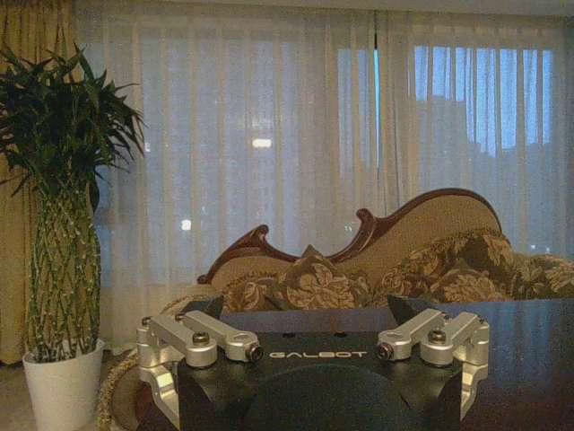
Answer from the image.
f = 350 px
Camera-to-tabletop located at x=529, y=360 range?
1.4 ft

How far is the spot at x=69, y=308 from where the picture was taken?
5.6 ft

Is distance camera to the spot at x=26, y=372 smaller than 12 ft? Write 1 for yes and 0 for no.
1

